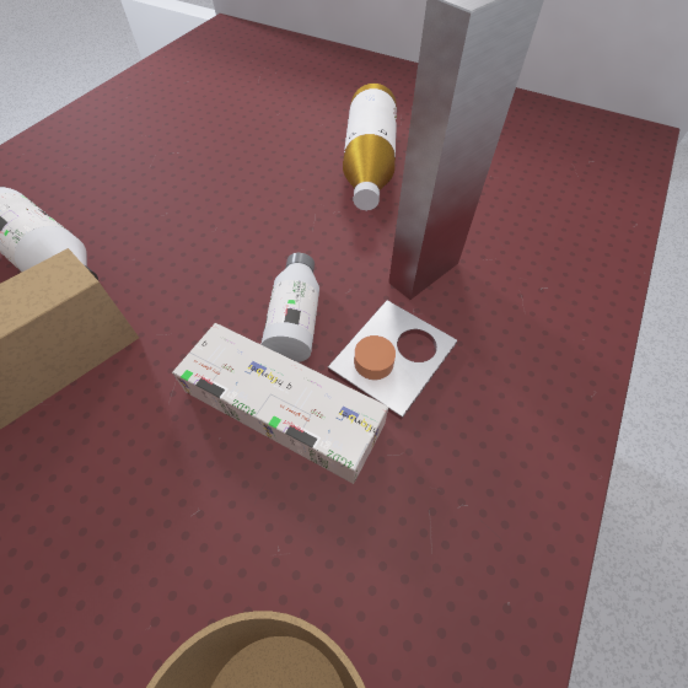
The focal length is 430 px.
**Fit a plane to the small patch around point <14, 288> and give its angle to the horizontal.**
0°

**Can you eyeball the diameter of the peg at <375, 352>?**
0.038 metres

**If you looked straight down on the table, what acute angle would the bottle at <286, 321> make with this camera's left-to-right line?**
86°

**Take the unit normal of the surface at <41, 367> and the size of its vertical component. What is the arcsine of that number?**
0°

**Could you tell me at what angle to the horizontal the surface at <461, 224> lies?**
90°

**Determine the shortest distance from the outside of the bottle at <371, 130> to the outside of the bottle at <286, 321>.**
0.102 metres

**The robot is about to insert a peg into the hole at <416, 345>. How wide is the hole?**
0.039 metres

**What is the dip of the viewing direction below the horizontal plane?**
57°

